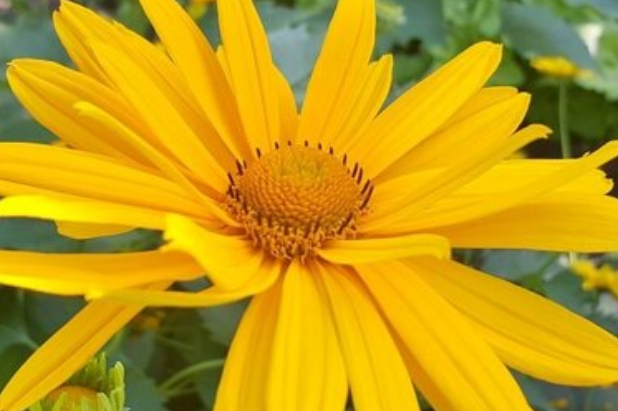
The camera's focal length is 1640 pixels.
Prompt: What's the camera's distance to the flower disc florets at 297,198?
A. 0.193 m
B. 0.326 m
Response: A

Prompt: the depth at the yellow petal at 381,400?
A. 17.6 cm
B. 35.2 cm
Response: A

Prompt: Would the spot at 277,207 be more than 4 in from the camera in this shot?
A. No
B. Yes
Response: B

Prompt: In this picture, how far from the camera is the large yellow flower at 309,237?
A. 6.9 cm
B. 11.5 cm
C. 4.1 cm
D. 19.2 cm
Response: D

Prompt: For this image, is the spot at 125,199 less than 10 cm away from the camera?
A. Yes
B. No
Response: B

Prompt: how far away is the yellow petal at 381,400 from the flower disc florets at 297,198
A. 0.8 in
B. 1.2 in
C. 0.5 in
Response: B

